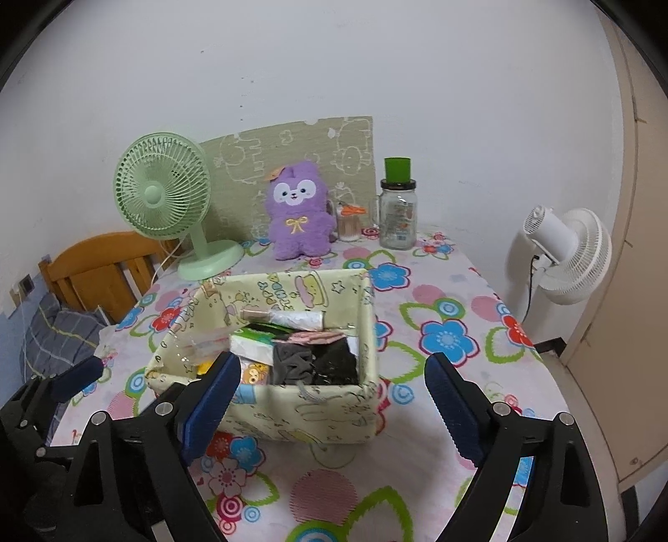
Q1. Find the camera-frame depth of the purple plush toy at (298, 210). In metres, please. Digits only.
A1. 0.50

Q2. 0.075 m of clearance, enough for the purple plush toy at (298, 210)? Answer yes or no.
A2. no

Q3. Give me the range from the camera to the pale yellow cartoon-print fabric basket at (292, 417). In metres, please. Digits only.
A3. 0.17

